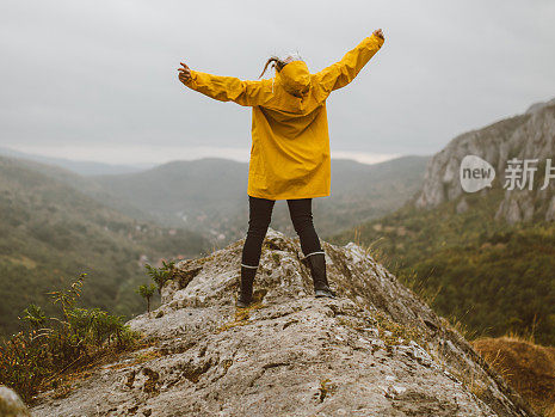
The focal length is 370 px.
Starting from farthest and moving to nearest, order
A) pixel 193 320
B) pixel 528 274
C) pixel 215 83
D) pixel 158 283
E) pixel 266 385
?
pixel 528 274 → pixel 158 283 → pixel 193 320 → pixel 215 83 → pixel 266 385

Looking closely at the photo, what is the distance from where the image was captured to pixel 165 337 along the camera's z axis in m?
4.51

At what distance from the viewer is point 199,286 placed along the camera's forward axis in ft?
18.3

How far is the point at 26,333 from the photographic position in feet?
14.6

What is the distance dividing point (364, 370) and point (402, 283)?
451cm

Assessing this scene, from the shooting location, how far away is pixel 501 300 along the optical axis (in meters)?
29.4

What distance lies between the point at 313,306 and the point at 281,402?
4.75ft

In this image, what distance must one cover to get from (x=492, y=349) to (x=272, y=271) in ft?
20.2

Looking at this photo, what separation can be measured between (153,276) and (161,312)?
71 centimetres

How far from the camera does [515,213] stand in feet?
184

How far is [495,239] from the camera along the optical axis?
42.7 metres

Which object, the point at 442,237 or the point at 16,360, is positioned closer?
the point at 16,360

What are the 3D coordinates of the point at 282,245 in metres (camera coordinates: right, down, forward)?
(0.03, 0.53, 5.67)

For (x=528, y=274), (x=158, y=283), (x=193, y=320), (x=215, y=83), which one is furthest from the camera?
(x=528, y=274)

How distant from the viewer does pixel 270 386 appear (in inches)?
123

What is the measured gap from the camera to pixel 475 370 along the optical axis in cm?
527

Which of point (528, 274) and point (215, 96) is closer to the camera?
point (215, 96)

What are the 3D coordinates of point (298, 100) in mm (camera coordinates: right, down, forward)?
(222, -1247, 4133)

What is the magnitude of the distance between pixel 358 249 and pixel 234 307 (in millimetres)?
2826

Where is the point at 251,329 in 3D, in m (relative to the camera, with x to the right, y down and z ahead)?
(-0.31, 1.27, 4.06)

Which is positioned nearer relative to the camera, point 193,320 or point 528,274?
point 193,320

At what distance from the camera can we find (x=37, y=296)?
242 ft

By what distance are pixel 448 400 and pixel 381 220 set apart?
82431 mm
